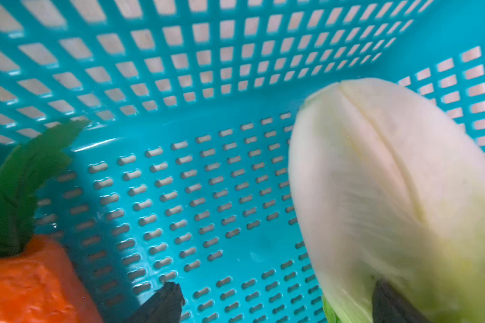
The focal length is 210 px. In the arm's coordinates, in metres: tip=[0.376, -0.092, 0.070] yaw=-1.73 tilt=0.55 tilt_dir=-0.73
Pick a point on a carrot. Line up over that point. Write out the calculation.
Carrot: pixel (34, 317)
Going straight down, the gripper lands at: (245, 250)
Offset right in the picture ≈ -0.098 m
Offset up in the picture ≈ -0.007 m
Picture right, in the arm's axes = (cos(yaw), sin(yaw)) = (cos(-1.73), sin(-1.73)) = (-0.159, -0.987)
Picture up, in the arm's axes = (-sin(yaw), cos(yaw)) = (0.987, -0.159)
Move = offset right × picture right + offset up × picture up = -0.098 × (-0.159, -0.987) + (-0.007) × (0.987, -0.159) = (0.009, 0.098) m
Goal = tip + move = (0.376, -0.092) + (0.009, 0.098) = (0.385, 0.006) m
Length of the move = √(0.009² + 0.098²) = 0.098 m
Lined up before moving (within 0.02 m)? 0.098 ≥ 0.02, so no
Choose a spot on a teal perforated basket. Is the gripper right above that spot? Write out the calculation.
Teal perforated basket: pixel (189, 75)
Going straight down, the gripper lands at: (245, 250)
Offset right in the picture ≈ -0.035 m
Offset up in the picture ≈ 0.098 m
Picture right, in the arm's axes = (cos(yaw), sin(yaw)) = (cos(-1.73), sin(-1.73)) = (-0.159, -0.987)
Picture up, in the arm's axes = (-sin(yaw), cos(yaw)) = (0.987, -0.159)
Move = offset right × picture right + offset up × picture up = -0.035 × (-0.159, -0.987) + 0.098 × (0.987, -0.159) = (0.102, 0.019) m
Goal = tip + move = (0.376, -0.092) + (0.102, 0.019) = (0.478, -0.073) m
Length of the move = √(0.102² + 0.019²) = 0.104 m
Lined up (within 0.02 m)? 0.104 ≥ 0.02, so no
